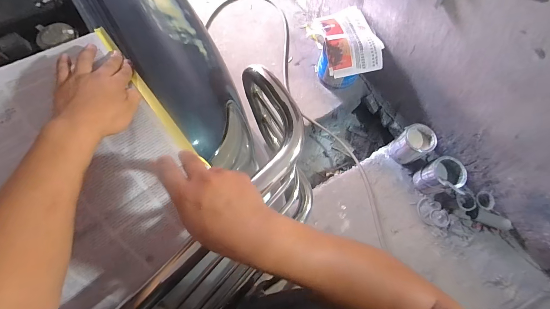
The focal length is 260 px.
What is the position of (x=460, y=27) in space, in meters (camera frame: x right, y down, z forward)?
(0.787, -0.539, 1.100)

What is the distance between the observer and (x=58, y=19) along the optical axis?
466 mm

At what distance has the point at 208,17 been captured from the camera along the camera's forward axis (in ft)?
6.303

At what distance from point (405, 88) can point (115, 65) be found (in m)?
1.572

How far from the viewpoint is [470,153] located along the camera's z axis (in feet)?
4.664

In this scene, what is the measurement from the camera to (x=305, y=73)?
1799mm

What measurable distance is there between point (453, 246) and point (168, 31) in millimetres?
1690

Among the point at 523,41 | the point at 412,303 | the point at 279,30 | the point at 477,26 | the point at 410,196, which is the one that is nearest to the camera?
the point at 412,303

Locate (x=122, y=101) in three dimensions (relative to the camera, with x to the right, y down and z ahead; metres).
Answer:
(-0.211, -0.073, 0.358)

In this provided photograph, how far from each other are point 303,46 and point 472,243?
62.86 inches

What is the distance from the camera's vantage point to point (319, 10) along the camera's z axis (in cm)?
183.5

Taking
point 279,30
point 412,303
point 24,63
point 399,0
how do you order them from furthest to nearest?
point 279,30, point 399,0, point 24,63, point 412,303

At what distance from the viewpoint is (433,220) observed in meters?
1.459

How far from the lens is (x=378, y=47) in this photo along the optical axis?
1450 mm

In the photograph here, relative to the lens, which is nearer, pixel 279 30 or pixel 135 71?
pixel 135 71

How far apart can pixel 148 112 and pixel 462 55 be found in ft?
4.408

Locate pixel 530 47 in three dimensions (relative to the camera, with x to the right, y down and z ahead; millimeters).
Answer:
(904, -380, 918)

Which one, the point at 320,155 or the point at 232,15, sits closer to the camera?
the point at 320,155

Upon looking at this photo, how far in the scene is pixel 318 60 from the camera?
69.85 inches

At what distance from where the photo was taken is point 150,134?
40.5 centimetres

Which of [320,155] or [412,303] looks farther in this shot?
[320,155]

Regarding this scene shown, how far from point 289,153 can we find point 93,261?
333 mm

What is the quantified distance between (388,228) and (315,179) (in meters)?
0.524
